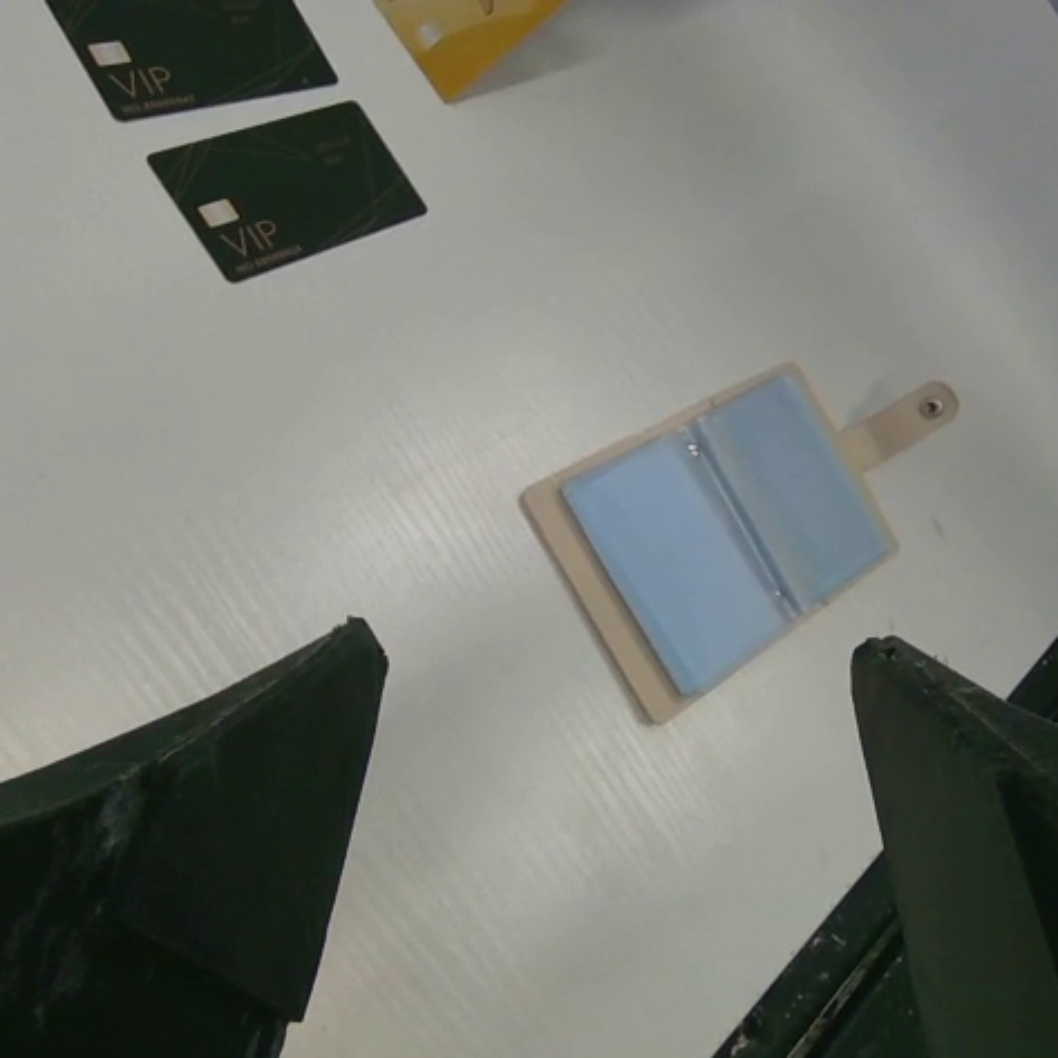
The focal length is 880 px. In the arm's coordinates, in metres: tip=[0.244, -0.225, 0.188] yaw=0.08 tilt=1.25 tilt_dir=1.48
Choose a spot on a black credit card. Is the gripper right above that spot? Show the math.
Black credit card: at (159, 57)
Spot straight below the gripper: (399, 752)
Error right in the image ≈ -0.110 m
Error up in the image ≈ 0.242 m
Image right, in the arm's axes = (cos(yaw), sin(yaw)) = (cos(0.08), sin(0.08)) = (0.997, 0.080)
Image up, in the arm's axes = (-sin(yaw), cos(yaw)) = (-0.080, 0.997)
Move = error right × image right + error up × image up = -0.110 × (0.997, 0.080) + 0.242 × (-0.080, 0.997) = (-0.129, 0.232) m
Goal = tip + move = (0.244, -0.225) + (-0.129, 0.232) = (0.115, 0.007) m
Length of the move = √((-0.129)² + 0.232²) = 0.265 m
Lined up (within 0.02 m)? 0.265 ≥ 0.02, so no
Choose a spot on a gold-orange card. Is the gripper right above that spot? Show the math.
Gold-orange card: at (457, 39)
Spot straight below the gripper: (399, 752)
Error right in the image ≈ -0.008 m, ignoring height (the point only appears right of the landing spot because of the viewpoint)
Error up in the image ≈ 0.283 m
Image right, in the arm's axes = (cos(yaw), sin(yaw)) = (cos(0.08), sin(0.08)) = (0.997, 0.080)
Image up, in the arm's axes = (-sin(yaw), cos(yaw)) = (-0.080, 0.997)
Move = error right × image right + error up × image up = -0.008 × (0.997, 0.080) + 0.283 × (-0.080, 0.997) = (-0.031, 0.282) m
Goal = tip + move = (0.244, -0.225) + (-0.031, 0.282) = (0.213, 0.057) m
Length of the move = √((-0.031)² + 0.282²) = 0.284 m
Lined up (within 0.02 m)? 0.284 ≥ 0.02, so no
